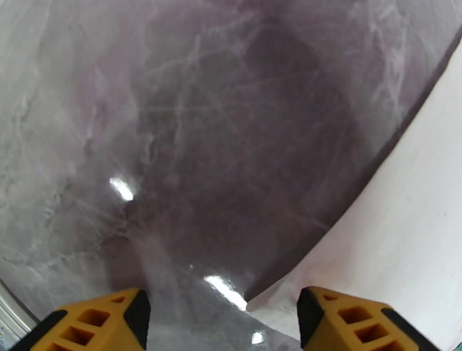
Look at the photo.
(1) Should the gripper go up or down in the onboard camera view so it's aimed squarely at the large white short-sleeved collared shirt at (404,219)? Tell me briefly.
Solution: In the picture, up.
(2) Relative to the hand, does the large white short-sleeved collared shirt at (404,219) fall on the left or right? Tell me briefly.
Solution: Right, that's it.
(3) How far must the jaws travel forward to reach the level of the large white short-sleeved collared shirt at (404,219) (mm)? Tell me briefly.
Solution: Approximately 17 millimeters.
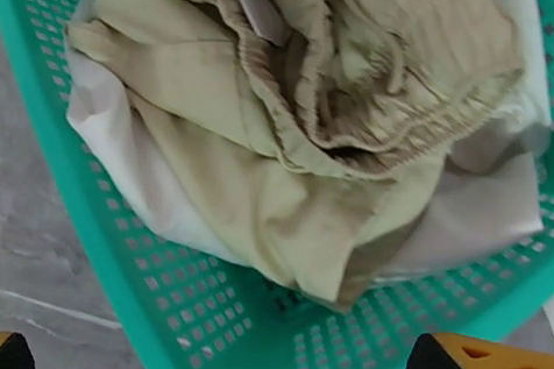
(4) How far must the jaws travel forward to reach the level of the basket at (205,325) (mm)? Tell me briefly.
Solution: Approximately 99 millimeters.
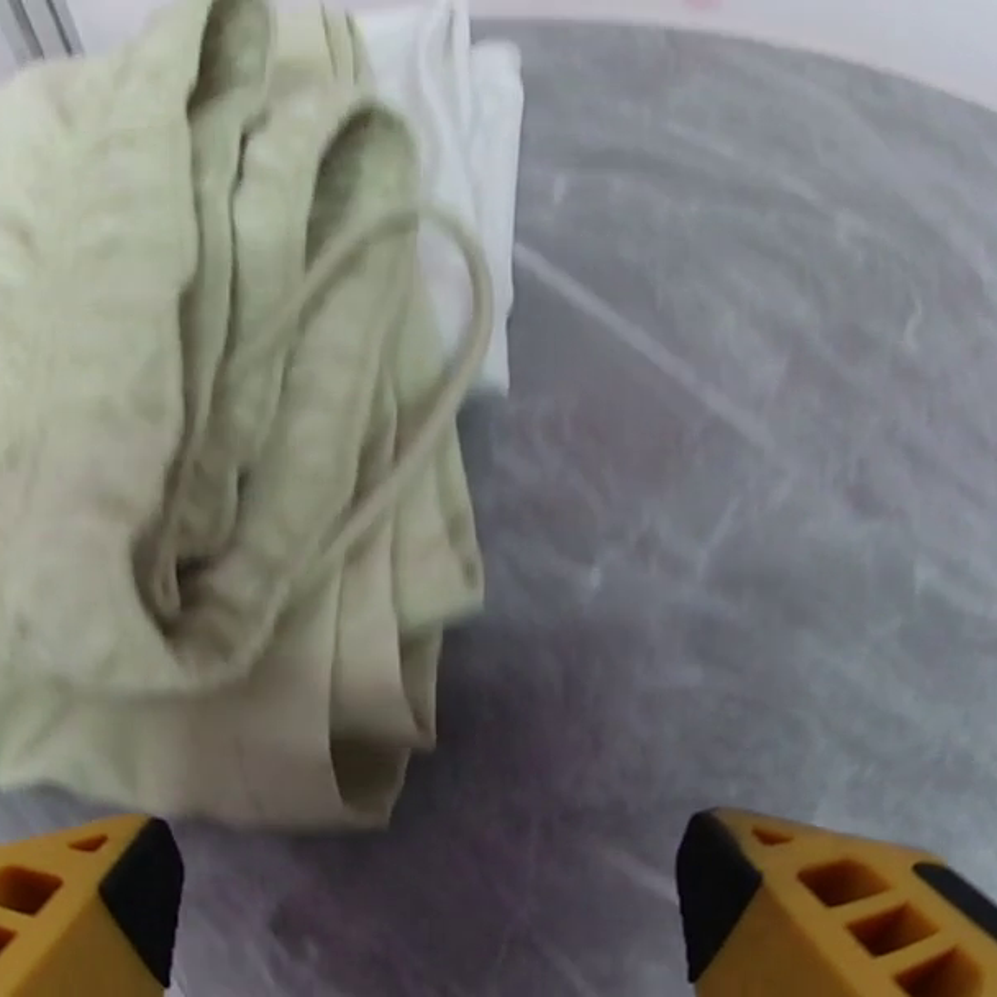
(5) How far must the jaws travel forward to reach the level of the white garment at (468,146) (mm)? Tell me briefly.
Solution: Approximately 220 millimeters.
